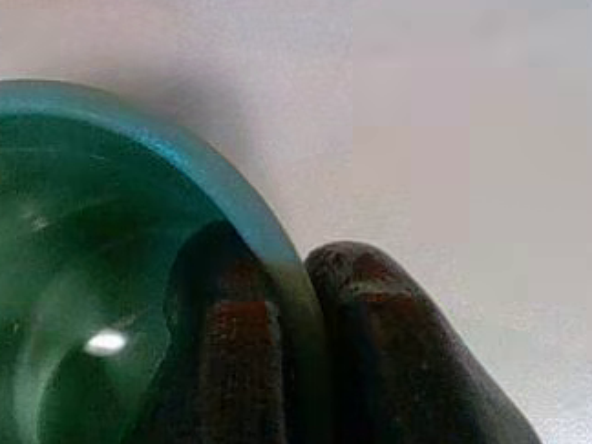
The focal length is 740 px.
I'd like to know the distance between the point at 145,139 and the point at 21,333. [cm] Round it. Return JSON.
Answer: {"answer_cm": 8}
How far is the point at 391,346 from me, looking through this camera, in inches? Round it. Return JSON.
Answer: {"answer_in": 3}
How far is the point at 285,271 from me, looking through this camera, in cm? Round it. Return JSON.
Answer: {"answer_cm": 8}
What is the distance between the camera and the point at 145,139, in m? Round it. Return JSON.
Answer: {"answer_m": 0.09}
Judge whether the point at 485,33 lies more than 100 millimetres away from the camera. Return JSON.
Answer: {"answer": true}
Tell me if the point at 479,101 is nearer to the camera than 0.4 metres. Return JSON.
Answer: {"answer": true}
